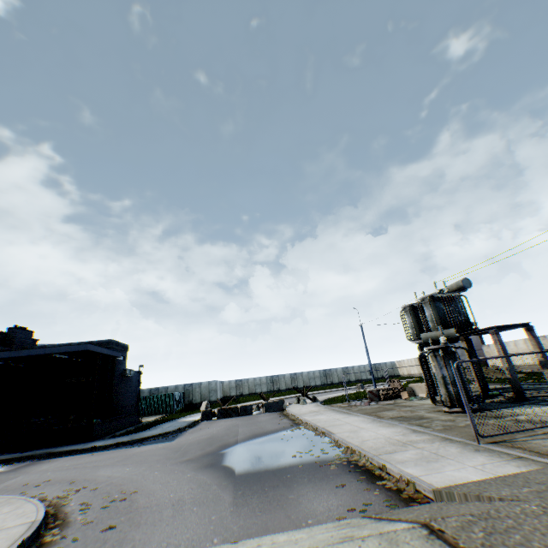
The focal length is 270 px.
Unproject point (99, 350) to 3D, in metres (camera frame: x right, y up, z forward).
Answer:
(-12.47, -5.48, 19.61)

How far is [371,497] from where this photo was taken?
561 cm

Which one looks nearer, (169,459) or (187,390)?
(169,459)

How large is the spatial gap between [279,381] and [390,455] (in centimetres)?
4997

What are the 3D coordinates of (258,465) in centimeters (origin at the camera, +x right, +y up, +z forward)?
(-51, -613, 878)

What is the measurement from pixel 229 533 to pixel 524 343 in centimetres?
4024

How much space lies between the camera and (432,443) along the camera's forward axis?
8.16 metres

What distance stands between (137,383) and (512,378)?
101 feet

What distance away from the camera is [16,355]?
17516 mm

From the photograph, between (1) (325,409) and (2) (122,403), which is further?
(2) (122,403)

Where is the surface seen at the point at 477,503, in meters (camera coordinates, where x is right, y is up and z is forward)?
(2.95, -3.32, 3.97)

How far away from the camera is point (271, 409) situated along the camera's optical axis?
2392 cm

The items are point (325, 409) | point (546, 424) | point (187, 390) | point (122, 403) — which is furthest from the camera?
point (187, 390)

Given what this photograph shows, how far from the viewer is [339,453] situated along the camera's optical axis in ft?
29.6

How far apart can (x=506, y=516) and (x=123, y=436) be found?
2116 centimetres

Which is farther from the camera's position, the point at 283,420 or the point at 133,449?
the point at 283,420

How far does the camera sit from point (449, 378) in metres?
12.4

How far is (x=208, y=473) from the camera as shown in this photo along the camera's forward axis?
852cm

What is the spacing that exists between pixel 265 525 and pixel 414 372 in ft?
184

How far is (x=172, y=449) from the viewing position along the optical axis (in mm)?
13039

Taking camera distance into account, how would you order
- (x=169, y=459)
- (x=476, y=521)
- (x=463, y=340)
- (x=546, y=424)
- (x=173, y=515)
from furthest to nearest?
(x=463, y=340), (x=169, y=459), (x=546, y=424), (x=173, y=515), (x=476, y=521)

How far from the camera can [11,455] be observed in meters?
15.5

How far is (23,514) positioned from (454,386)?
1543cm
